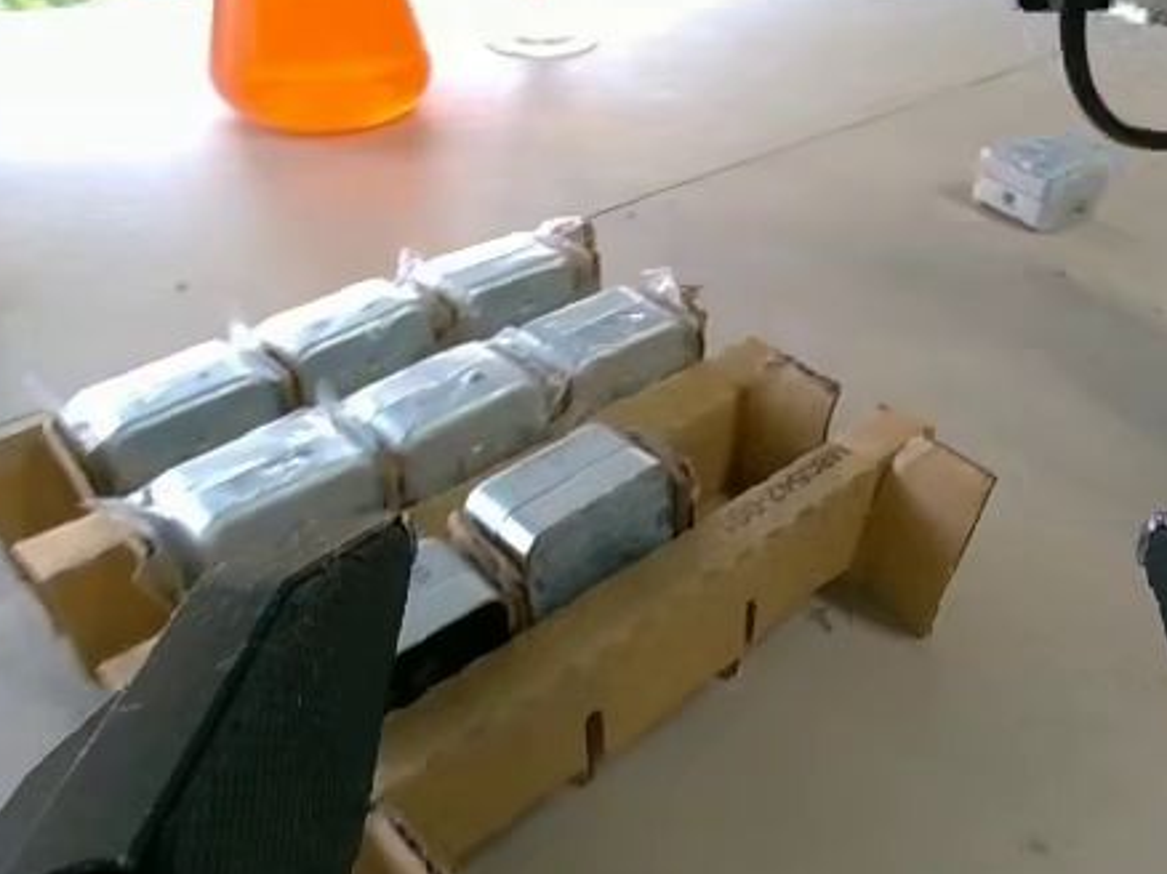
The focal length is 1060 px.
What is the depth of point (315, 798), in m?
0.077
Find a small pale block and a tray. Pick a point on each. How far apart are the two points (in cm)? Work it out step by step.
Small pale block: pixel (1043, 182), depth ≈ 42.5 cm
Tray: pixel (750, 542), depth ≈ 22.4 cm
Offset across the image ≈ 18.8 cm
Depth offset = 42.5 - 22.4 = 20.1 cm
Straight-line distance = √(offset across the image² + depth offset²) = √(18.8² + 20.1²) = 27.5 cm
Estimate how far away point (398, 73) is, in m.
0.453
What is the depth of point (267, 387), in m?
0.247
